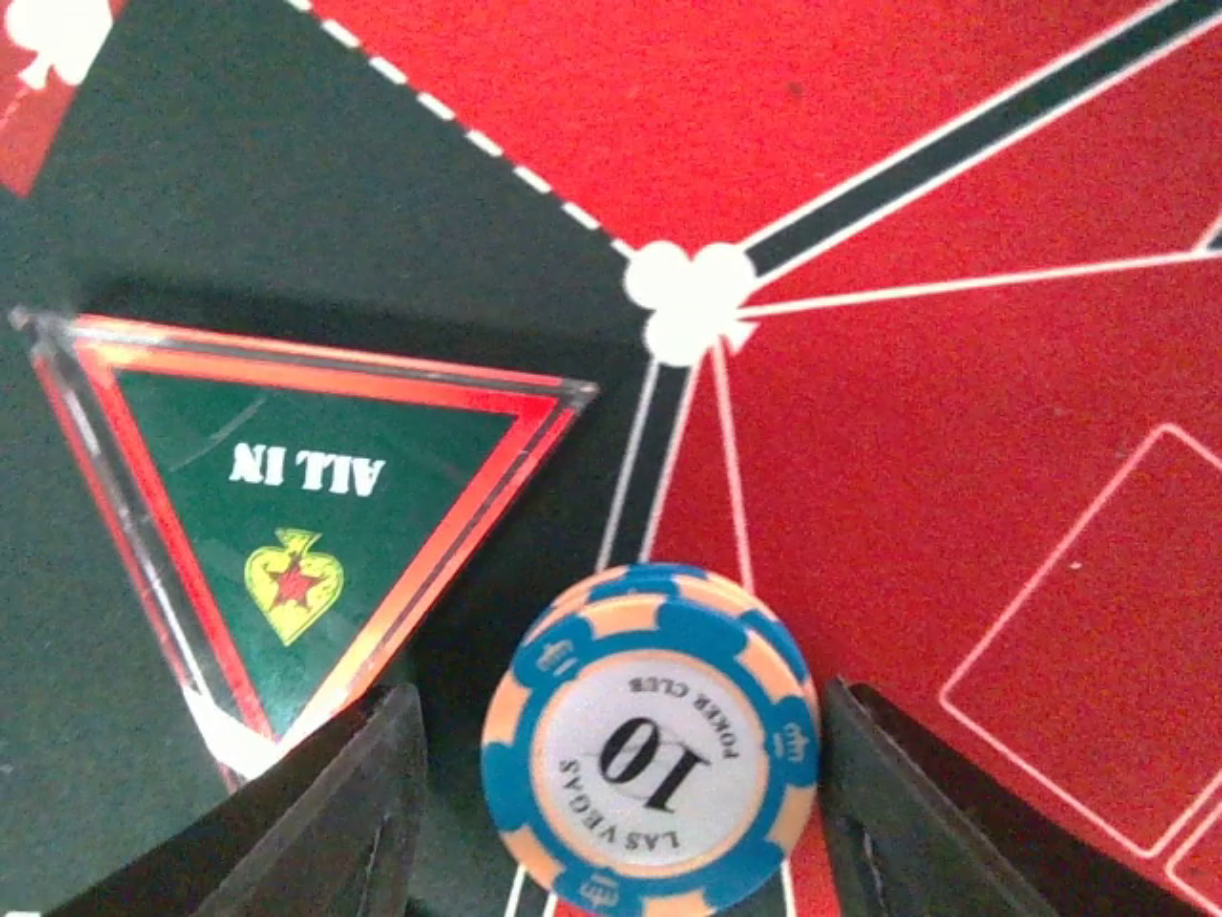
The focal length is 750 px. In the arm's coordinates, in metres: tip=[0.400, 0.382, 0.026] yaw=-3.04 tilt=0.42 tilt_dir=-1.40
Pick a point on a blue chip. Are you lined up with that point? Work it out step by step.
Blue chip: at (653, 749)
Where the gripper would land: (619, 727)
Gap right in the image ≈ 0.004 m
Gap up in the image ≈ 0.001 m
Image right, in the arm's axes = (cos(yaw), sin(yaw)) = (cos(-3.04), sin(-3.04)) = (-0.995, -0.101)
Image up, in the arm's axes = (-sin(yaw), cos(yaw)) = (0.101, -0.995)
Move = gap right × image right + gap up × image up = 0.004 × (-0.995, -0.101) + 0.001 × (0.101, -0.995) = (-0.004, -0.001) m
Target = tip + move = (0.400, 0.382) + (-0.004, -0.001) = (0.396, 0.381) m
Length of the move = √((-0.004)² + (-0.001)²) = 0.004 m
Lined up (within 0.02 m)? 0.004 < 0.02, so yes
